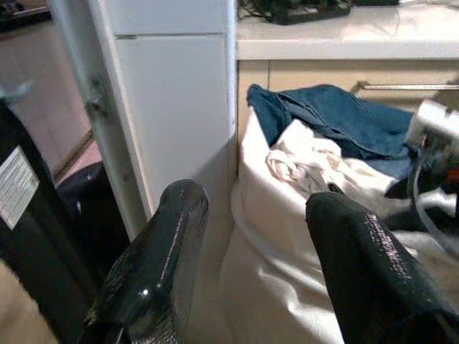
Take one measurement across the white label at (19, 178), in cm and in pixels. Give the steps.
True span ~ 6.7 cm
Endpoints: (19, 145), (19, 218)
Span in pixels = 218 - 145 = 73 px
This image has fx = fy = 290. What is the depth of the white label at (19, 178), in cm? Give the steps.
Distance = focal length * true span / span in pixels = 290 * 6.7 / 73 = 26.6 cm
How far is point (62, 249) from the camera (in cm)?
31.4
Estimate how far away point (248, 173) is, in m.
0.325
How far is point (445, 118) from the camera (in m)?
0.244
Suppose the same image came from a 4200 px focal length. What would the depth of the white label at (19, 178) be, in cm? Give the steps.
Distance = focal length * true span / span in pixels = 4200 * 6.7 / 73 = 385.5 cm
